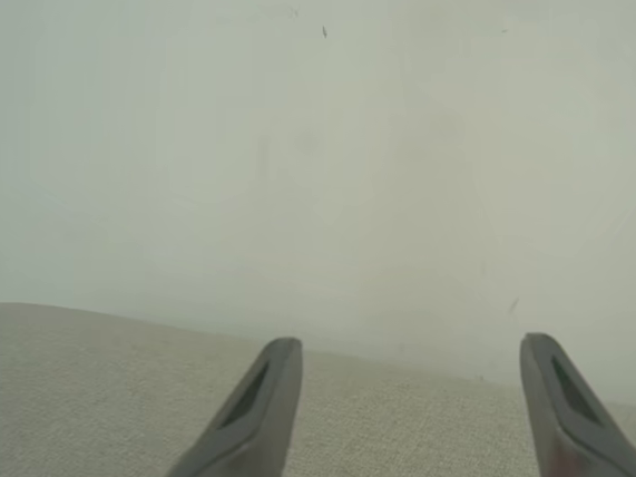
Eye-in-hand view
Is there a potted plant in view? No, there is no potted plant in view.
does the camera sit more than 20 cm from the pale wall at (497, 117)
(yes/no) Yes
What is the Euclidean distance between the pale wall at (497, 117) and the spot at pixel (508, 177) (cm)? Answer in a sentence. The segment joining the pale wall at (497, 117) and the spot at pixel (508, 177) has a length of 5.0 cm.
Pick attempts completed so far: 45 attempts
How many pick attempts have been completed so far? 45 attempts
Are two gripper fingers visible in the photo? Yes, two gripper fingers are visible.
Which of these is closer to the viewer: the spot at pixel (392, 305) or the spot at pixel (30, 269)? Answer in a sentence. In the comparison between the spot at pixel (392, 305) and the spot at pixel (30, 269), the closer to the camera is the spot at pixel (392, 305).
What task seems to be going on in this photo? No clear task; the gripper is empty
